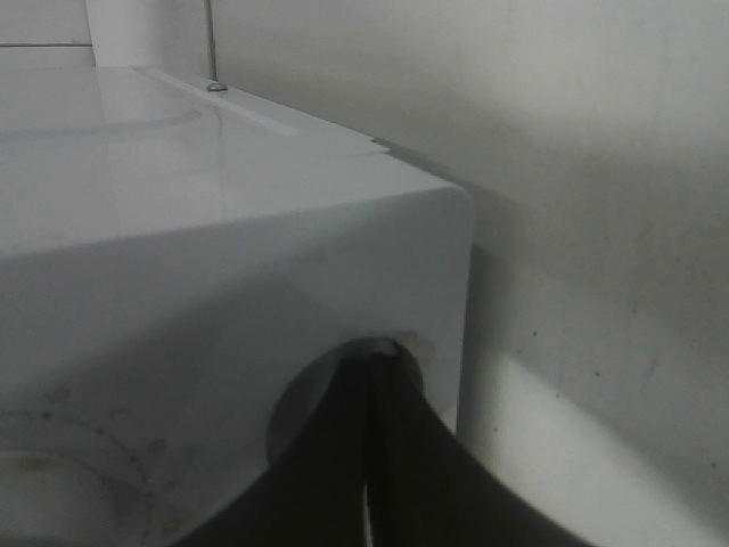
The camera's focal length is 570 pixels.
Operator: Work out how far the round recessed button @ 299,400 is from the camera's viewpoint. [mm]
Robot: 106
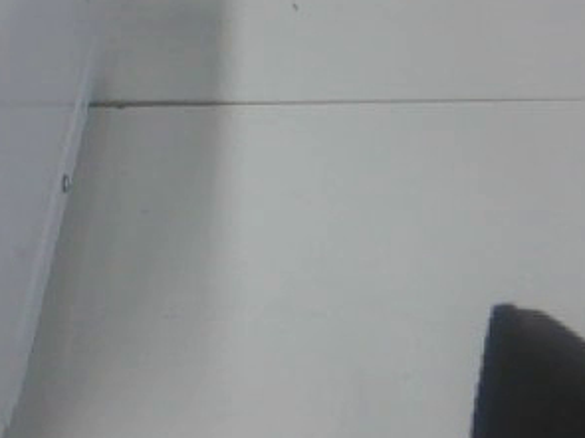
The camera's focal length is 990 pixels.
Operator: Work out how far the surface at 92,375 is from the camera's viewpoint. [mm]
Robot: 419
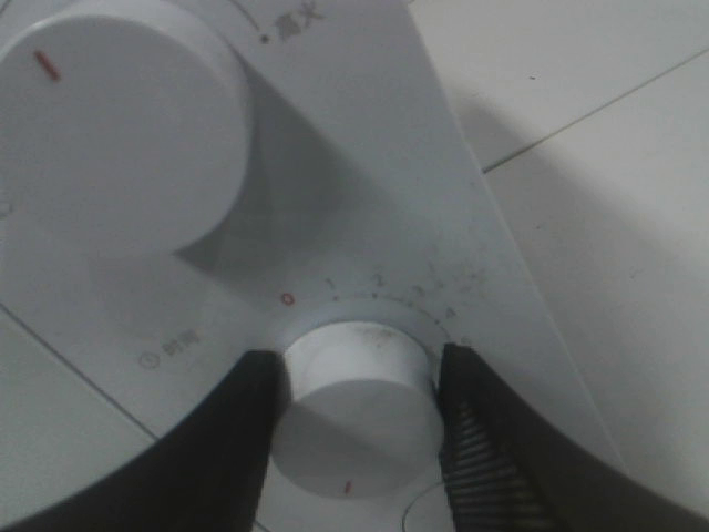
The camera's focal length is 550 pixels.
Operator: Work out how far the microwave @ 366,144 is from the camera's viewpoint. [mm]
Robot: 101
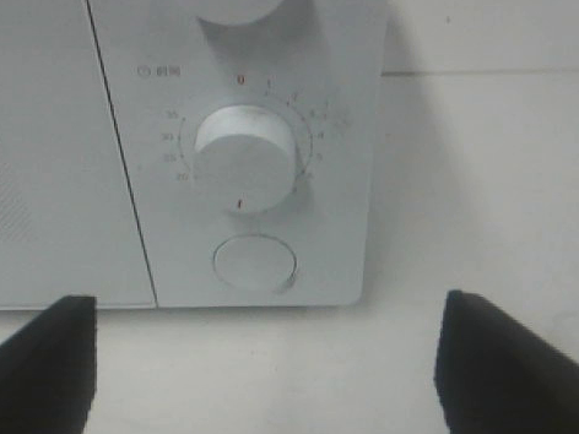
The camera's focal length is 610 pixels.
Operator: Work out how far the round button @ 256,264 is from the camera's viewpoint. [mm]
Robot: 261
